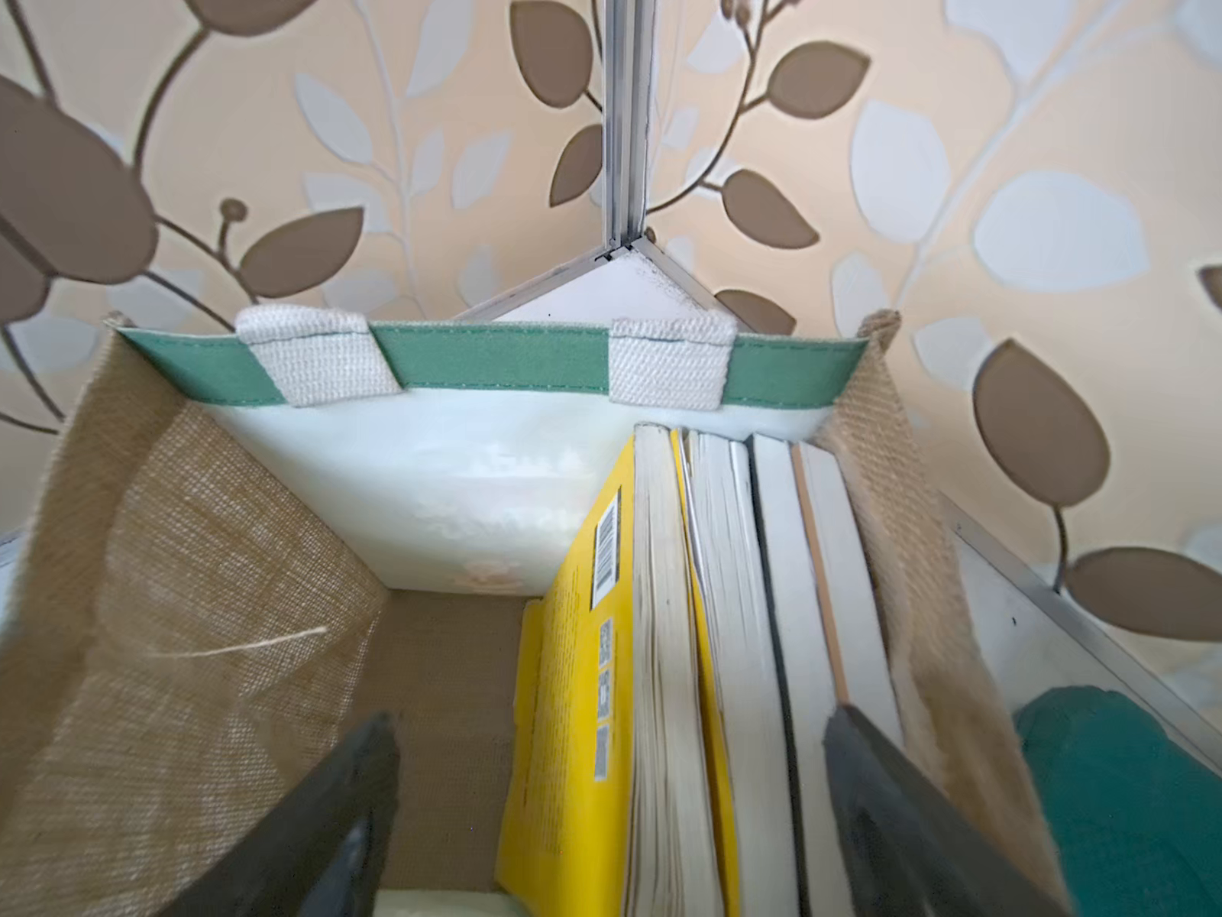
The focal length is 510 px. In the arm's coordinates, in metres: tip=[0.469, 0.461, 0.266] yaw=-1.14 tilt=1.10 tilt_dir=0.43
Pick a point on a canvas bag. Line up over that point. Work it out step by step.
Canvas bag: pixel (280, 568)
Going straight down, the gripper lands at: (603, 780)
Gap right in the picture ≈ -0.154 m
Gap up in the picture ≈ 0.085 m
Picture right, in the arm's axes = (cos(yaw), sin(yaw)) = (cos(-1.14), sin(-1.14)) = (0.418, -0.909)
Picture up, in the arm's axes = (-sin(yaw), cos(yaw)) = (0.909, 0.418)
Move = gap right · picture right + gap up · picture up = -0.154 · (0.418, -0.909) + 0.085 · (0.909, 0.418) = (0.013, 0.176) m
Goal = tip + move = (0.469, 0.461) + (0.013, 0.176) = (0.482, 0.637) m
Length of the move = √(0.013² + 0.176²) = 0.176 m
Lined up before the move (within 0.02 m)? 0.176 ≥ 0.02, so no
